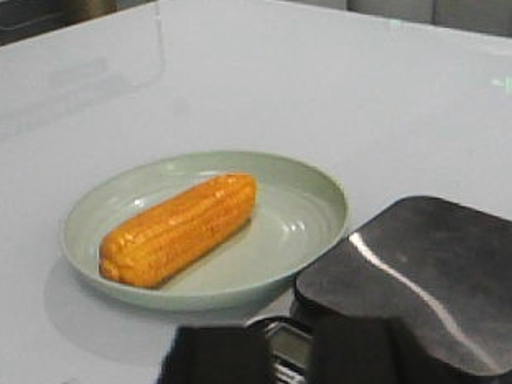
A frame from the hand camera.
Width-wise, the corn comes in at 4.3 centimeters.
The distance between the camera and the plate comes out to 57.9 centimeters.
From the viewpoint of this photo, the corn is 50.8 centimeters away.
